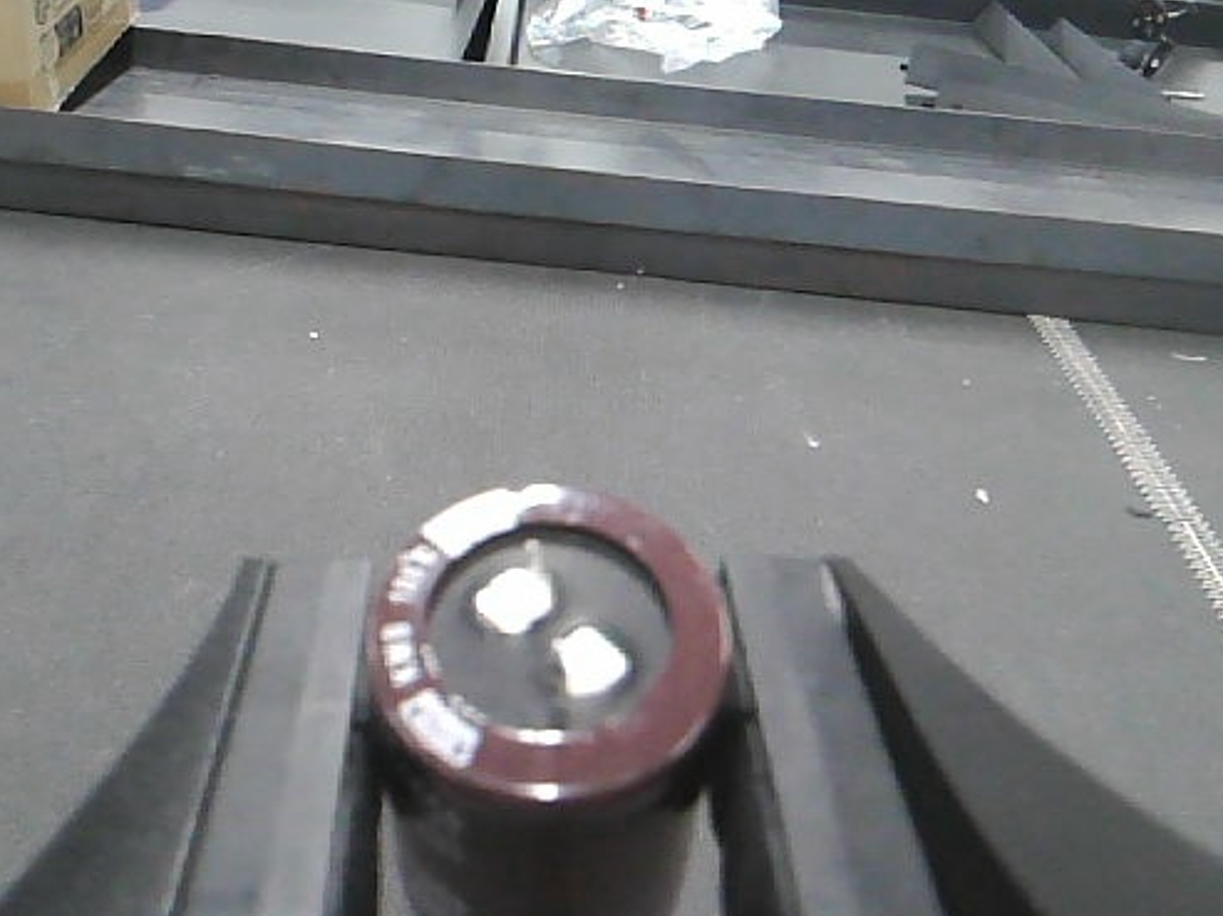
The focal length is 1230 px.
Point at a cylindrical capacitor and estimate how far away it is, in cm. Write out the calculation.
Location: (549, 641)
Edge pixels: (378, 717), (713, 717)
Size in pixels = 713 − 378 = 335 px
Physical size ≈ 2.5 cm
Depth = focal length × physical size / size in pixels = 1230 × 2.5 / 335 = 9.2 cm
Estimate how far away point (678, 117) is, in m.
1.08
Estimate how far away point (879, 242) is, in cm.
83.8
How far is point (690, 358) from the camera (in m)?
0.77
